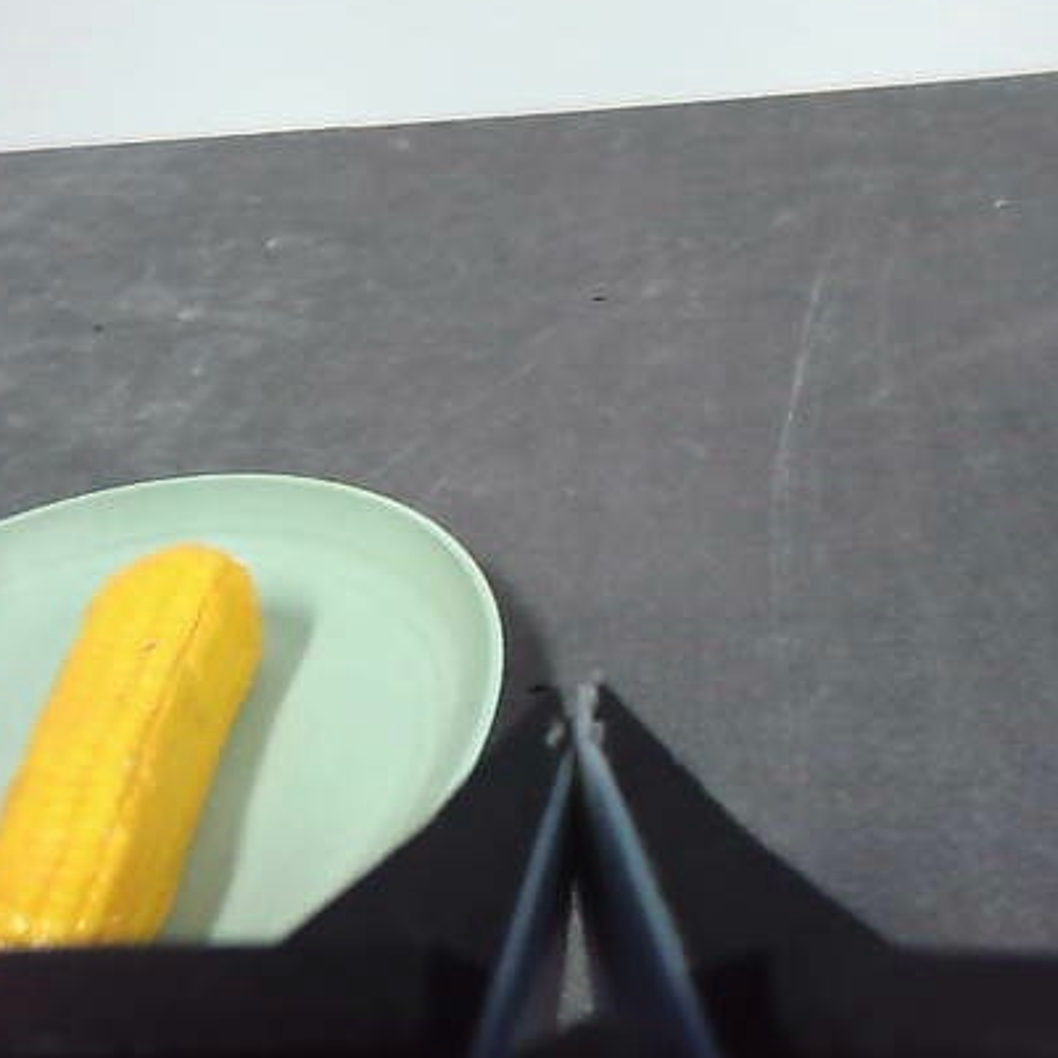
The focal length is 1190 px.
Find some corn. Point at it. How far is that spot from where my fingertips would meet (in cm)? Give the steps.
Where the fingertips would meet: pixel (576, 716), depth ~ 13.4 cm
Corn: pixel (122, 742), depth ~ 25.6 cm
Forward = object depth - fingertip depth = 25.6 - 13.4 = 12.2 cm
Right of the fingertips ~ -9.8 cm
Down from the fingertips ~ 2.9 cm
Straight-line distance = sqrt(forward**2 + right**2 + down**2) = sqrt(12.2**2 + (-9.8)**2 + 2.9**2) = 15.9 cm
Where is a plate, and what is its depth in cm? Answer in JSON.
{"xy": [373, 650], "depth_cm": 32.5}
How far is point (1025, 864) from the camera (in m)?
0.255
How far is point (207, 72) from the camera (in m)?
0.761
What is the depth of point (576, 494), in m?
0.391
